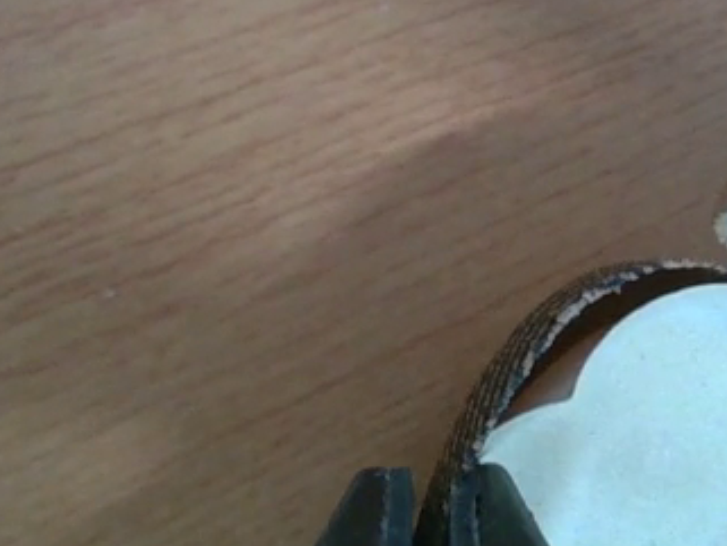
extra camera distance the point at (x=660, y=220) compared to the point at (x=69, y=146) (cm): 2.1
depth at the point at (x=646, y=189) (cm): 11.6
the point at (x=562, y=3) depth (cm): 11.0
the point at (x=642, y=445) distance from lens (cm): 11.4
